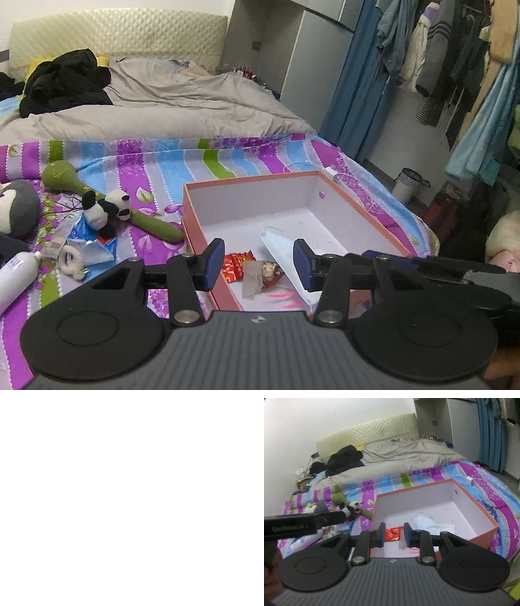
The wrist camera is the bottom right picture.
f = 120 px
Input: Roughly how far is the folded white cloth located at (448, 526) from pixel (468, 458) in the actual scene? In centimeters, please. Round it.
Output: 201 cm
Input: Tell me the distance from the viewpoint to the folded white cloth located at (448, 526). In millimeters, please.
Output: 387 mm
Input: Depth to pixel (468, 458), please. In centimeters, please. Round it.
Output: 180 cm
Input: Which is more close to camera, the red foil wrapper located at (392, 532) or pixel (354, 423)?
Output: The red foil wrapper located at (392, 532)
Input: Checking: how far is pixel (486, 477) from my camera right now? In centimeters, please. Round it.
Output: 53 cm
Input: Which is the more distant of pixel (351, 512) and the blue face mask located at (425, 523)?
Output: Pixel (351, 512)
